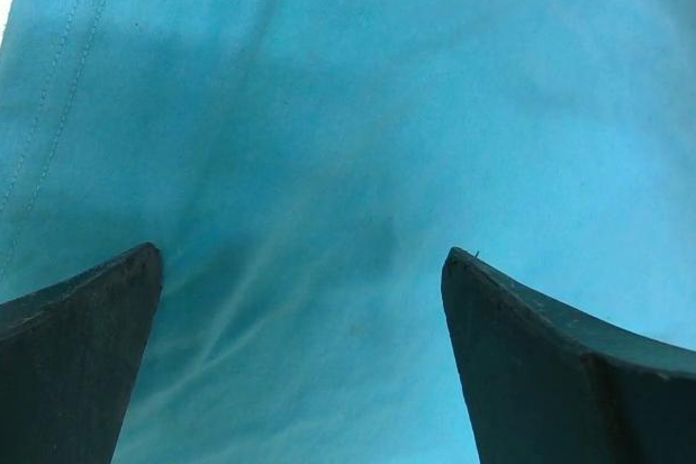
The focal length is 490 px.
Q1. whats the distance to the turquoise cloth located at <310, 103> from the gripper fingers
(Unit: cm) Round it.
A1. 5

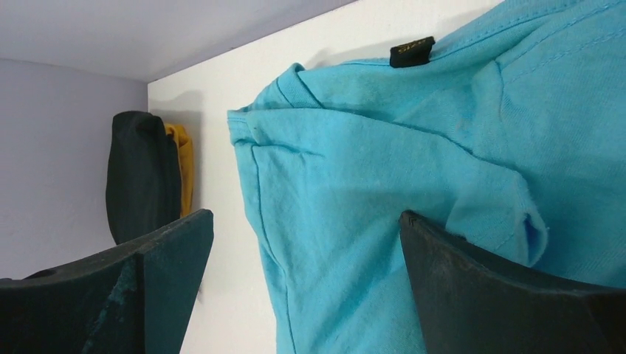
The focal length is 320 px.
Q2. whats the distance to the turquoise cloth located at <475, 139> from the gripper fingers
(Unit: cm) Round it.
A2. 8

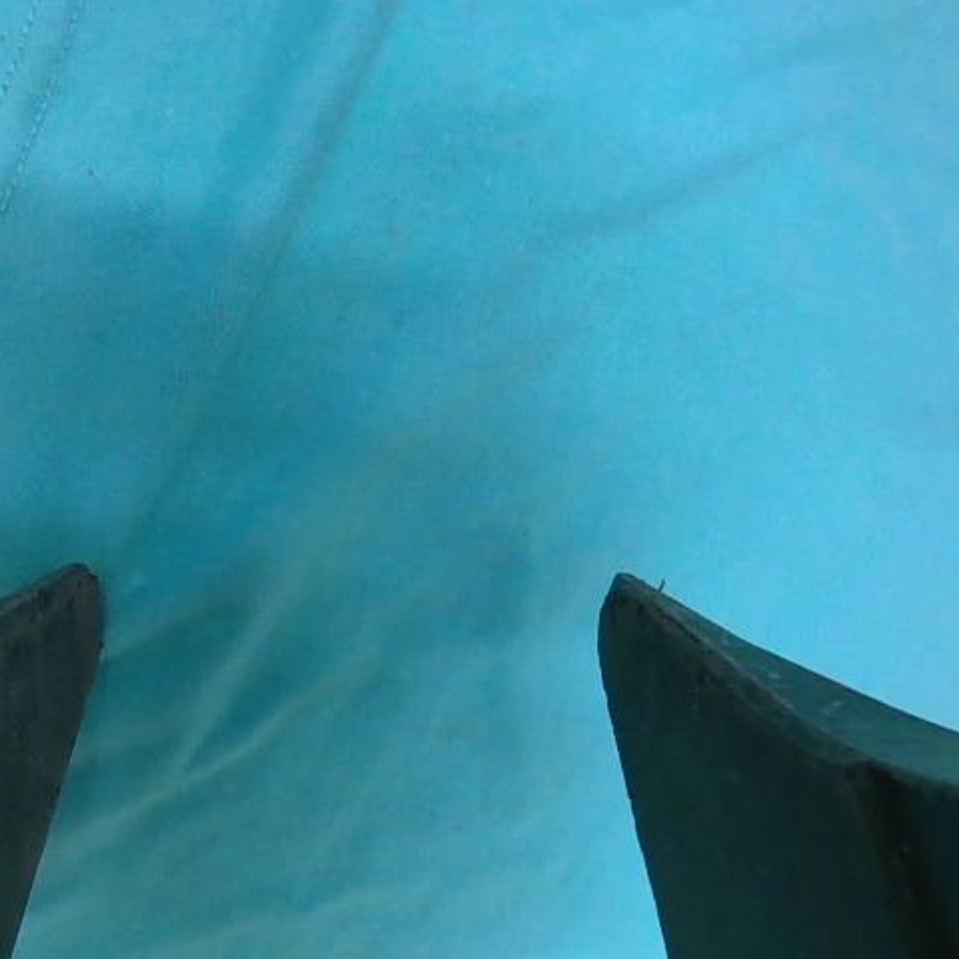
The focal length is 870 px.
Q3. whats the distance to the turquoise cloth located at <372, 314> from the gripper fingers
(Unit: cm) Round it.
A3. 5

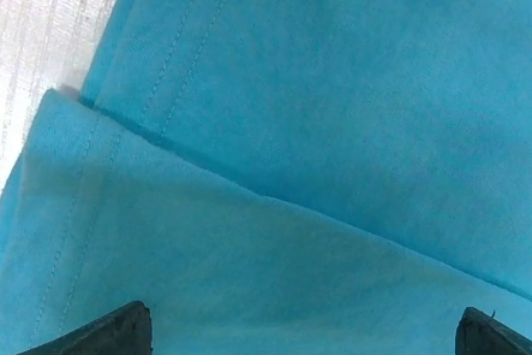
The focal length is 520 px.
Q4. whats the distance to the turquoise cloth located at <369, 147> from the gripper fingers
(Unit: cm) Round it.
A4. 5

